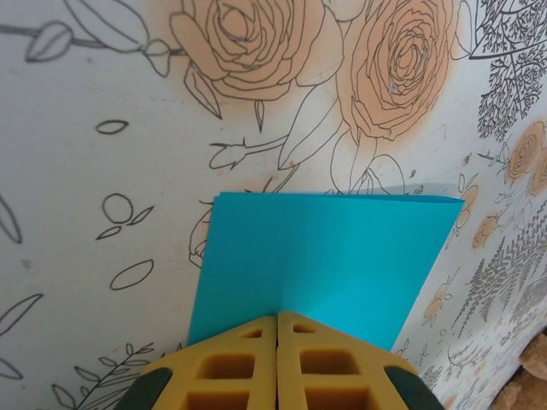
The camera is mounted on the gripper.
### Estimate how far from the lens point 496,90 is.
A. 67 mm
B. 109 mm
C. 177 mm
B.

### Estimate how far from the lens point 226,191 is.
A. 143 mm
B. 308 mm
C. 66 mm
C.

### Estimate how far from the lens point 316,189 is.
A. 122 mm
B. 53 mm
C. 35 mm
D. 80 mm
D.

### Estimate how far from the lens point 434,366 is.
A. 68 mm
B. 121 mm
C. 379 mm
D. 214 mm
D.

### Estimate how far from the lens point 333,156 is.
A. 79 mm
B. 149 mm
A.

